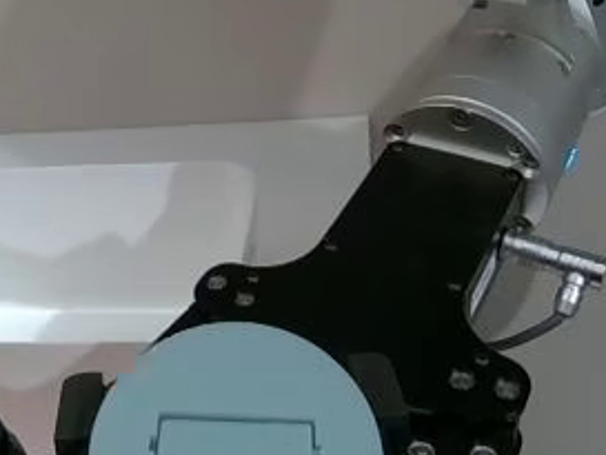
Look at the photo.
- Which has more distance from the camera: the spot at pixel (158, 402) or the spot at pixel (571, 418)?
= spot at pixel (571, 418)
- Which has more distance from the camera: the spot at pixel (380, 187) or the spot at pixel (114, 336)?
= spot at pixel (114, 336)
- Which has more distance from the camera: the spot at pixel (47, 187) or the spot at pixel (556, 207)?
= spot at pixel (556, 207)
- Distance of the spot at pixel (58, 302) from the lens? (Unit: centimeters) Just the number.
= 64.2
